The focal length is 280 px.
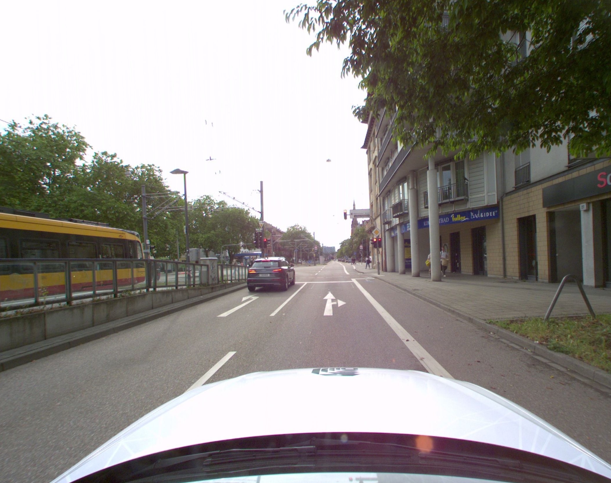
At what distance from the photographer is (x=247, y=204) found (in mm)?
24962

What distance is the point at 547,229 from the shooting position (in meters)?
11.0

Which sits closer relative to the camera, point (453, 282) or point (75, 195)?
point (453, 282)

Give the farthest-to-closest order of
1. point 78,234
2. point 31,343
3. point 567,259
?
point 78,234, point 567,259, point 31,343

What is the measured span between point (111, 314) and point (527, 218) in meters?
16.5

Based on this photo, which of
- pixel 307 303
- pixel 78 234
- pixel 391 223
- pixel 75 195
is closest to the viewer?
pixel 307 303

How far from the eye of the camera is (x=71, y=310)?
5998mm

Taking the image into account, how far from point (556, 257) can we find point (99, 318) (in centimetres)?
1555

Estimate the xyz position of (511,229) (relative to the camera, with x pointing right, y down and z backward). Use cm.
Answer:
(1035, -57, -1336)

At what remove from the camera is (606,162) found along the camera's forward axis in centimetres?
405

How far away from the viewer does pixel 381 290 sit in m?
12.5

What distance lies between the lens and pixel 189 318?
25.6 feet

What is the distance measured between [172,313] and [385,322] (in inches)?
240

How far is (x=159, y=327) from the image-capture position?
6.86 metres

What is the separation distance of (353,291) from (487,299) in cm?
559

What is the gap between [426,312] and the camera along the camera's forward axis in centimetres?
727

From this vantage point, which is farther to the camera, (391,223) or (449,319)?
(391,223)

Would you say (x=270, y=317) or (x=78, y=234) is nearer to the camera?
(x=270, y=317)

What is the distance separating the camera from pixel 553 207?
10664 mm

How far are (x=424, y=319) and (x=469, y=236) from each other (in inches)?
542

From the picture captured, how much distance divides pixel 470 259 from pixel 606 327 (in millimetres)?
15009

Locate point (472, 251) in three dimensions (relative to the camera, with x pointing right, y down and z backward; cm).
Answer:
(1082, 64, -1735)

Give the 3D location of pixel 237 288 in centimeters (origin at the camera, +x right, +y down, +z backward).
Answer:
(-329, 234, -1420)
